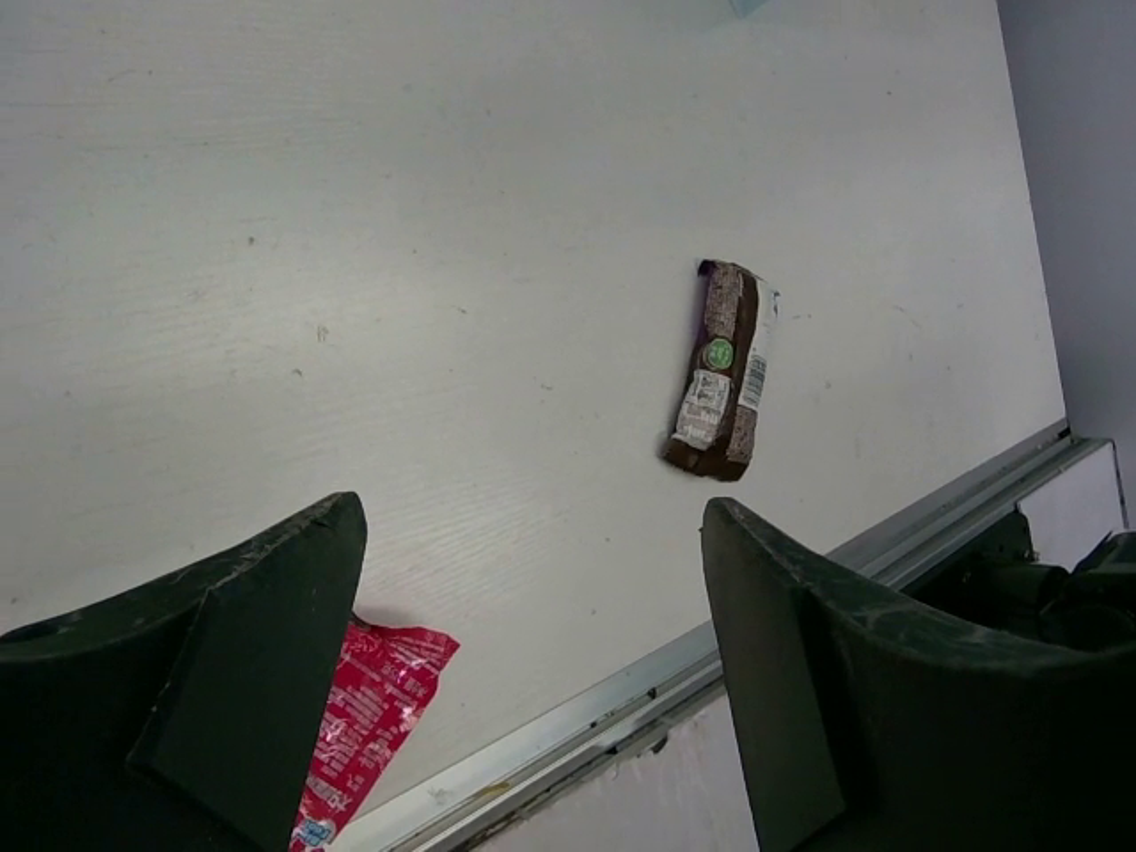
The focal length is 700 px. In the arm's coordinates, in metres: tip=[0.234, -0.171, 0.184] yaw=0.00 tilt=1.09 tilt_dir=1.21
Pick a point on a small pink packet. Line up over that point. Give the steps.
Small pink packet: at (384, 684)
Going straight down, the gripper lands at: (320, 503)
Gap right in the picture ~ 0.020 m
Gap up in the picture ~ -0.071 m
Picture right, in the arm's axes = (cos(yaw), sin(yaw)) = (cos(0.00), sin(0.00)) = (1.000, 0.000)
Picture up, in the arm's axes = (-sin(yaw), cos(yaw)) = (0.000, 1.000)
Move = gap right * picture right + gap up * picture up = 0.020 * (1.000, 0.000) + (-0.071) * (0.000, 1.000) = (0.020, -0.071) m
New position = tip + move = (0.234, -0.171) + (0.020, -0.071) = (0.254, -0.242) m
Distance to move = sqrt(0.020**2 + (-0.071)**2) = 0.074 m
Lined up before moving (within 0.02 m)? 0.074 >= 0.02, so no
